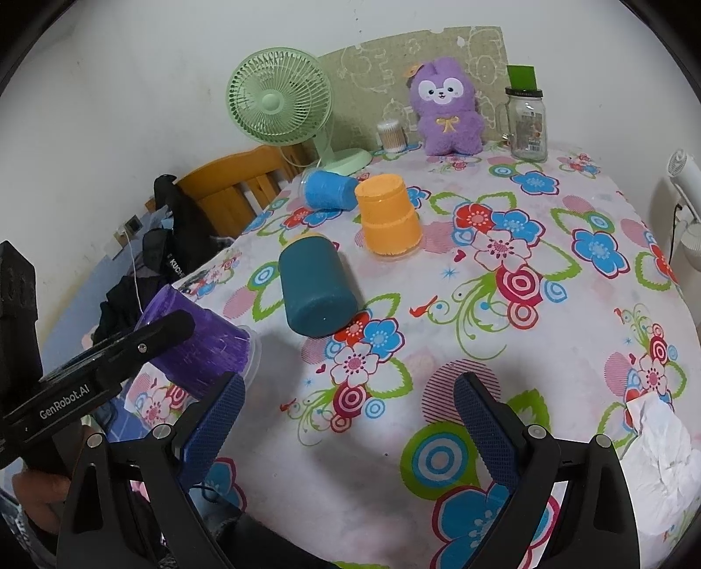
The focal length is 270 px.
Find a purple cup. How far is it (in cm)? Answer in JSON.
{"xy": [220, 346], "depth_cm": 16.0}
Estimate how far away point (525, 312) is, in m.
0.197
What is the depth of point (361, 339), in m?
0.240
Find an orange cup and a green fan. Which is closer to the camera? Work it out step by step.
Orange cup: pixel (388, 214), depth ~ 26.1 cm
Green fan: pixel (278, 95), depth ~ 36.9 cm
Depths: 26.1 < 36.9
Answer: orange cup
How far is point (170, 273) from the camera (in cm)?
85.1
